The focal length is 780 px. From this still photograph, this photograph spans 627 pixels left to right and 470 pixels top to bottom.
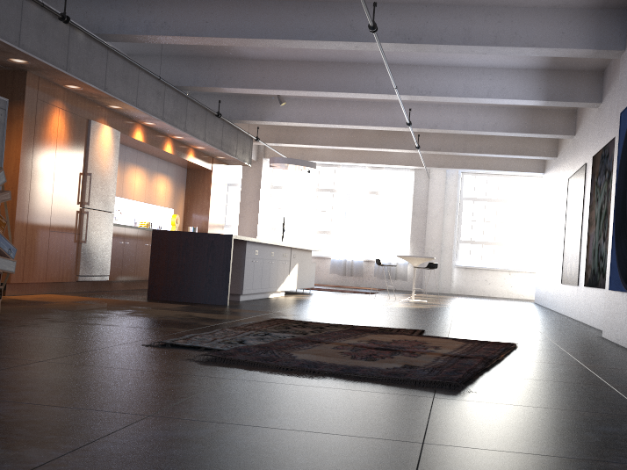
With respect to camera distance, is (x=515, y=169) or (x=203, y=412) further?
(x=515, y=169)

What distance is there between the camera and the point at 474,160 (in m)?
20.8

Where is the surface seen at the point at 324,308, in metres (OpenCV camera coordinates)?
(0.16, 1.07, 11.31)

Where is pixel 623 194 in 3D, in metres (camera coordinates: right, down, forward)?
(3.51, -0.46, 8.64)

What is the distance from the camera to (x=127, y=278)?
12745 millimetres

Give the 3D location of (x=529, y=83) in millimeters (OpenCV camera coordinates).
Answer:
(3432, -2397, 12208)

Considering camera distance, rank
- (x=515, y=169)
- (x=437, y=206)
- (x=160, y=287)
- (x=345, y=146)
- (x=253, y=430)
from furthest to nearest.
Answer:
(x=437, y=206) > (x=515, y=169) > (x=345, y=146) > (x=160, y=287) > (x=253, y=430)

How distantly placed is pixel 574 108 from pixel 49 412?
13.5 metres

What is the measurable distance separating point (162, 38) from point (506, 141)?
32.4 ft

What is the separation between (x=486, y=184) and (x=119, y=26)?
1548 cm

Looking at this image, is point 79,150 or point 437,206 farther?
point 437,206

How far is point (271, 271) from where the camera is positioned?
13341mm

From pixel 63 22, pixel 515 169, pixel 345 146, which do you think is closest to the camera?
pixel 63 22

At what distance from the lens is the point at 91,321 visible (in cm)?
698

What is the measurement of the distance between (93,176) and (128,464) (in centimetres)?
934

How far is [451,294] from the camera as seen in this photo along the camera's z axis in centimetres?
2265

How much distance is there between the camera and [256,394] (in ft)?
12.4

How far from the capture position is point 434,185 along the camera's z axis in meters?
23.6

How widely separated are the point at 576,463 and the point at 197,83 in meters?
11.4

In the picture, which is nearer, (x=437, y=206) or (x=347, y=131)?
(x=347, y=131)

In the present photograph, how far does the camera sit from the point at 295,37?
9983 millimetres

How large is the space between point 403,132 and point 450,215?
5915 millimetres

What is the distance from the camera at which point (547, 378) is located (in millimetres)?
5106
